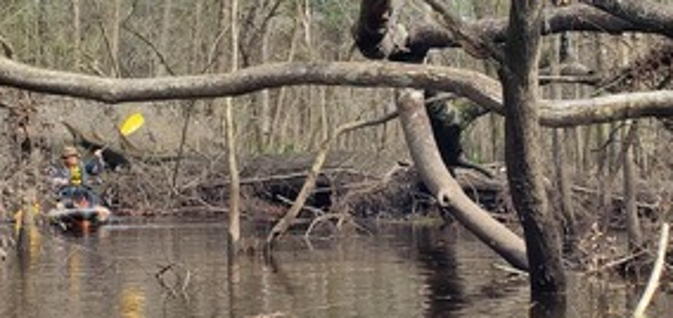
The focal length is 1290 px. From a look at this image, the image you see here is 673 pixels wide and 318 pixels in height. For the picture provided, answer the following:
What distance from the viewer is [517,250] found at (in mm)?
14272

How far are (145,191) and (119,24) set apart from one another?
6.18 metres

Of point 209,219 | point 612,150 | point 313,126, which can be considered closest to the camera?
point 612,150

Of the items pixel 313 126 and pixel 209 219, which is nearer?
pixel 209 219

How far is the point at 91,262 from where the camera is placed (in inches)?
692

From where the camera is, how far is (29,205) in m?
20.7

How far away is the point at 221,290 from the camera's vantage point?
554 inches

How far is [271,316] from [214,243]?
908cm

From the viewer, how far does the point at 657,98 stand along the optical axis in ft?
34.5

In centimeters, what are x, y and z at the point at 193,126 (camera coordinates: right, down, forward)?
(-348, -78, 3109)

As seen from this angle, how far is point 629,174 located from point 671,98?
4741mm

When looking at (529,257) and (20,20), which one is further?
(20,20)

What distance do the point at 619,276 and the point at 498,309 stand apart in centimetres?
326

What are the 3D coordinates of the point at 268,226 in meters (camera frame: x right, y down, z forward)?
(-1.31, 1.31, 24.94)

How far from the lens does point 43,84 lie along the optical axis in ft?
44.1

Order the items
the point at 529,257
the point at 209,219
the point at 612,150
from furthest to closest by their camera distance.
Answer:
1. the point at 209,219
2. the point at 612,150
3. the point at 529,257

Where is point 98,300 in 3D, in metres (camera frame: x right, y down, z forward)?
(-2.46, 1.46, 13.18)

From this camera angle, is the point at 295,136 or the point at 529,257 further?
the point at 295,136

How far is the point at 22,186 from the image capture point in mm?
20383

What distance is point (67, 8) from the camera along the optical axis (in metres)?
35.2

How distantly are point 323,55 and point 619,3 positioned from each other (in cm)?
2768

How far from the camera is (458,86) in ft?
37.3

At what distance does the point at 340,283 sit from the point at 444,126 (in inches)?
269
